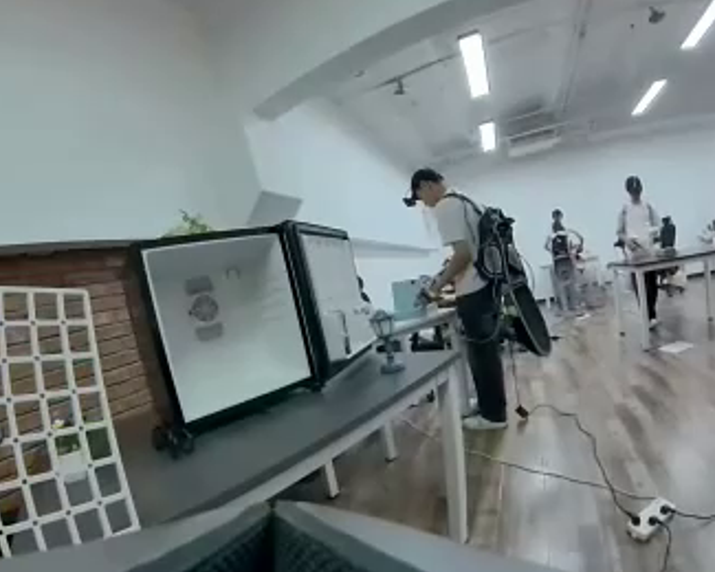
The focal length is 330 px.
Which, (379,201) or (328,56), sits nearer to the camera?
(328,56)

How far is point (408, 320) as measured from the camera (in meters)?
2.00

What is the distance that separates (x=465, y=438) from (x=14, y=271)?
2.29m

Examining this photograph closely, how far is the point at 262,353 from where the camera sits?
1.02 meters

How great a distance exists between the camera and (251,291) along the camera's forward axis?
101.5cm

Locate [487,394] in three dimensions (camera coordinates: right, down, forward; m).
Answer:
(0.780, 0.616, 1.891)

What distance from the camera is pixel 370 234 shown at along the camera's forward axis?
3199mm

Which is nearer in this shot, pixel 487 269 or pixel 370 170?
pixel 487 269

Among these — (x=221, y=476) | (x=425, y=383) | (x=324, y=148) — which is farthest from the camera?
(x=324, y=148)

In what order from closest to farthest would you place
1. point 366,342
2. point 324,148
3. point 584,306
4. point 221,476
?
point 221,476, point 366,342, point 324,148, point 584,306

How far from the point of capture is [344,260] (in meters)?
1.17

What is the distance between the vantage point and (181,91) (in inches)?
57.47

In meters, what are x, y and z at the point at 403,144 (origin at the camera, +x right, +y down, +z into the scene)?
(0.704, -2.043, 4.794)

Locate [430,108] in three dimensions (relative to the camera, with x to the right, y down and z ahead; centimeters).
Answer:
(94.5, -218.1, 402.5)

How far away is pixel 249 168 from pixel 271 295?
93.2 centimetres

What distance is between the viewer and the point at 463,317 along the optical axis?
1940 millimetres

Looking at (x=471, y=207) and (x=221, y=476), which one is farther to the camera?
(x=471, y=207)

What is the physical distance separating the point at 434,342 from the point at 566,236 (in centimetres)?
306.5

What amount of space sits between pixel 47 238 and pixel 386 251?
313.0cm

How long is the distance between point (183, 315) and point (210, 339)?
109mm

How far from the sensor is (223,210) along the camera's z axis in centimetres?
153.1

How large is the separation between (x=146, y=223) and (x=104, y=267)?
244 mm

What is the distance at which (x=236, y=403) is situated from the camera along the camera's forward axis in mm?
738
